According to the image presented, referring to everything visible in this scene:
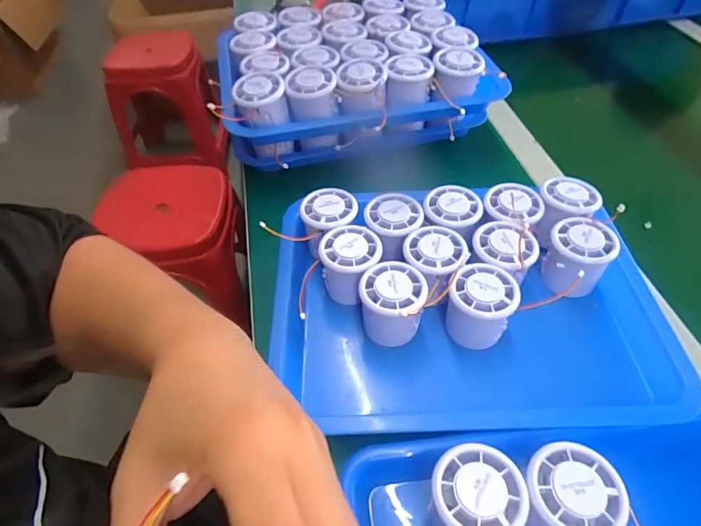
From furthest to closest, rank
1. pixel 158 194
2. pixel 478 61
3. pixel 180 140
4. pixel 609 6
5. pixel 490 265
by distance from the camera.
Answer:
pixel 180 140 → pixel 158 194 → pixel 609 6 → pixel 478 61 → pixel 490 265

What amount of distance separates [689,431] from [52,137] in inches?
34.58

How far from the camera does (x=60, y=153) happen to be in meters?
0.741

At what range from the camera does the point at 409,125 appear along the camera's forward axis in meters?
0.572

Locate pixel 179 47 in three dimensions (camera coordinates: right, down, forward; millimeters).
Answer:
(-594, -748, 1586)

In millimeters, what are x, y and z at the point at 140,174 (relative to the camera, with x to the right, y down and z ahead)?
(-467, -196, 1016)

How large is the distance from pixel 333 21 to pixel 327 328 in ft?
1.323

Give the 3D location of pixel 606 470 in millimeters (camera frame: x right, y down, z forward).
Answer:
(159, 128, 285)

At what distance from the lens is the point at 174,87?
4.918 feet

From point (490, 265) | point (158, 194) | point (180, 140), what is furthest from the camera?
point (180, 140)

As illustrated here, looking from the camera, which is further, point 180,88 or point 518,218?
point 180,88

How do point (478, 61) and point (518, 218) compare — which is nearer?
point (518, 218)

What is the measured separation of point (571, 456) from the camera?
0.292 metres

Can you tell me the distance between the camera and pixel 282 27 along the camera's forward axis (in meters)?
0.584

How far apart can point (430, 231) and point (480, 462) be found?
206mm

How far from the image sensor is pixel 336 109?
507 millimetres

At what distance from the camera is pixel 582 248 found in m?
0.404

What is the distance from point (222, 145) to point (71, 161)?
1.106 m

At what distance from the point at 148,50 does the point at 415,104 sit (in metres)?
1.449

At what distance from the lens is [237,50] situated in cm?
55.6

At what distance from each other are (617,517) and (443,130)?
0.450 meters

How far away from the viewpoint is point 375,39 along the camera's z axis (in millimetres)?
562

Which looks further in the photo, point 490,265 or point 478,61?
point 478,61
